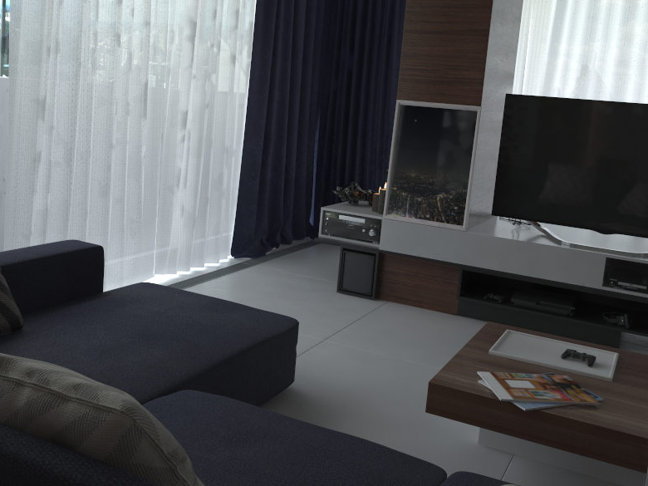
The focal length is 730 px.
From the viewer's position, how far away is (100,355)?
230 centimetres

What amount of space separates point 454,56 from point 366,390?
2005 millimetres

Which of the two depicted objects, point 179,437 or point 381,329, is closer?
point 179,437

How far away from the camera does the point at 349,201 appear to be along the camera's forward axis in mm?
4801

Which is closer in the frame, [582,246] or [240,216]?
[582,246]

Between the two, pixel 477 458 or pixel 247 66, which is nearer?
pixel 477 458

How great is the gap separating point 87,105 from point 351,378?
188 cm

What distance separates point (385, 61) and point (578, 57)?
143 centimetres

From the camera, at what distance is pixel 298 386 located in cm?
307

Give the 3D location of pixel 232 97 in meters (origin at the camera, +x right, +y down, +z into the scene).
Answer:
(-0.60, -0.96, 4.76)

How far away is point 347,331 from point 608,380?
1588 millimetres

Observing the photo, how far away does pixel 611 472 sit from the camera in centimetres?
253

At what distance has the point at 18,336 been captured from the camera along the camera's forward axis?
242 cm

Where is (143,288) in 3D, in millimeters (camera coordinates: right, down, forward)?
(-786, 198, 3190)

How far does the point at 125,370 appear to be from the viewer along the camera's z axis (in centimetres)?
223

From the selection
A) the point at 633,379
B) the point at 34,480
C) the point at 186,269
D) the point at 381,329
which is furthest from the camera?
the point at 186,269

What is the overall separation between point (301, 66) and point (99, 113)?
2.24 m

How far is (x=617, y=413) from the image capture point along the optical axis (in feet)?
7.31

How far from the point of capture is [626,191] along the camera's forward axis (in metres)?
3.95

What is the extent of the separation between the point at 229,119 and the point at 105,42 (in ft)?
3.99

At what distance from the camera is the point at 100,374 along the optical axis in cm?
217

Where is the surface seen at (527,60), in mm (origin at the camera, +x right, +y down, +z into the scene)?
(1497, -1343, 5358)

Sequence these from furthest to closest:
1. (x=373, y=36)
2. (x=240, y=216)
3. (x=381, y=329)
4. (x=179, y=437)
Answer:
(x=373, y=36)
(x=240, y=216)
(x=381, y=329)
(x=179, y=437)
